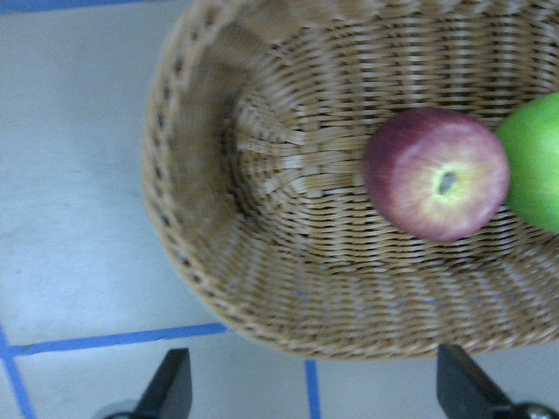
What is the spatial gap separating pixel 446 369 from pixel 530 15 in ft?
0.779

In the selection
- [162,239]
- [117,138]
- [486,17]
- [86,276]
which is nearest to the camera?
[162,239]

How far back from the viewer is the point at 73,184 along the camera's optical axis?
0.972 ft

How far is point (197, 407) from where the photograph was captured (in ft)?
1.181

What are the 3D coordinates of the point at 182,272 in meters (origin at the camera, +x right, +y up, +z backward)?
(-0.058, -0.037, -0.238)

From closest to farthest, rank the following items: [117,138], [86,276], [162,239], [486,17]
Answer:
1. [162,239]
2. [486,17]
3. [117,138]
4. [86,276]

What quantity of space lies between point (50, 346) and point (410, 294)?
29.2 centimetres

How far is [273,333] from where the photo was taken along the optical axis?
9.89 inches

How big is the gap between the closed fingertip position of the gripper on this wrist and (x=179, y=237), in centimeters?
10.8

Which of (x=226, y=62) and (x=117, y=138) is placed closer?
(x=226, y=62)

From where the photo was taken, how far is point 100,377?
0.346m

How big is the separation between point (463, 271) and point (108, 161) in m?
0.273

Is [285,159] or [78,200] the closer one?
[285,159]

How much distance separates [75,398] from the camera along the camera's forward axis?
0.351m

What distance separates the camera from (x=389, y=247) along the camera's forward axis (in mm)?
300

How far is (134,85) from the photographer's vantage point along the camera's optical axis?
27.8cm

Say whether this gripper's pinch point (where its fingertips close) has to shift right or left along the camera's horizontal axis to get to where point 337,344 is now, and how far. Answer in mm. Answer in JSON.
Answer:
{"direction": "right", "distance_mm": 24}

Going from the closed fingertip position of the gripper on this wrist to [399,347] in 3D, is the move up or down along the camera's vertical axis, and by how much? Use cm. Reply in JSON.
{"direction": "down", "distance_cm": 3.2}

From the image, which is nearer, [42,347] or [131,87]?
[131,87]

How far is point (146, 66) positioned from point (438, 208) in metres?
0.210

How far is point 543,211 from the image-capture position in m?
0.245

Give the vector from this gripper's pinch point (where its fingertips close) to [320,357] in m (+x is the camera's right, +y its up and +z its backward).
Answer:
(0.013, -0.036, -0.096)

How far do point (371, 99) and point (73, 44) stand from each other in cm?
20.0

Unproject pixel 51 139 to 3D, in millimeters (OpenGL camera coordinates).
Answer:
(-162, 50, -286)

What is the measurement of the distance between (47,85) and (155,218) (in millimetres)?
132

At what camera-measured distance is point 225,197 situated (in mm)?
278

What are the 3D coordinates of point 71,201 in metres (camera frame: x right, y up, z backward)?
(-0.155, 0.006, -0.300)
